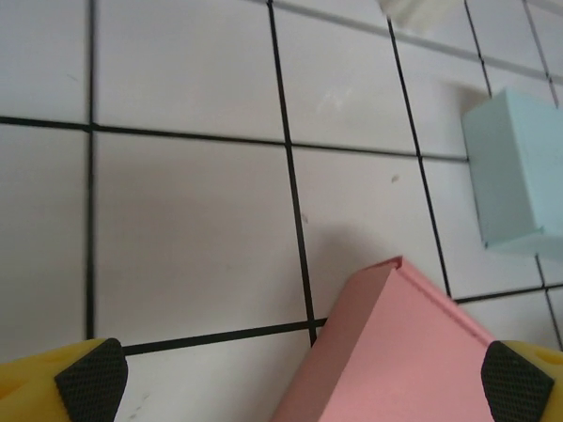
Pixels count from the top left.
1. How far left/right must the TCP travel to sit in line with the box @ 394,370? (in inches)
1.6 in to the right.
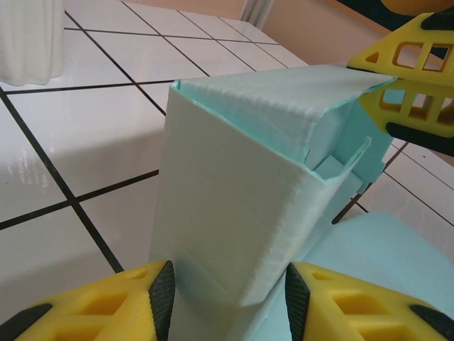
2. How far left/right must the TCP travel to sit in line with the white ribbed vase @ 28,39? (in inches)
5.0 in to the left.
